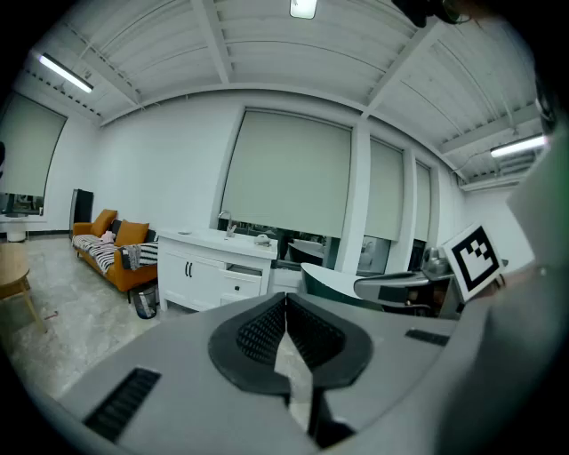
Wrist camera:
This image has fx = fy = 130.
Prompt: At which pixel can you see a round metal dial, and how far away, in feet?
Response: I can't see the round metal dial here.

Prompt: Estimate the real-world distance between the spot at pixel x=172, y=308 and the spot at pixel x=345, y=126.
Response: Roughly 10.4 ft.

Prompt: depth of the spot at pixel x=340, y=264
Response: Roughly 5.1 ft.

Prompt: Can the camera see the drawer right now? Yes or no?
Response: Yes.

